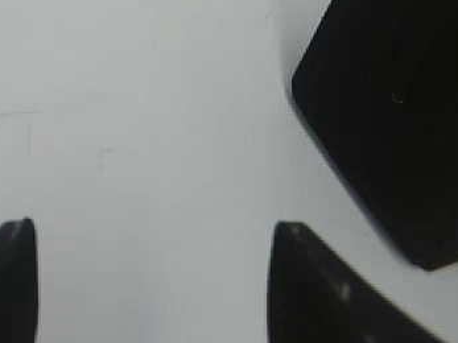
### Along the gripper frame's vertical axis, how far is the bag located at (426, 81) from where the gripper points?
31mm down.

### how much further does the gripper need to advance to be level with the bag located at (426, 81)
197mm.

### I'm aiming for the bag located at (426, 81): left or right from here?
Right.

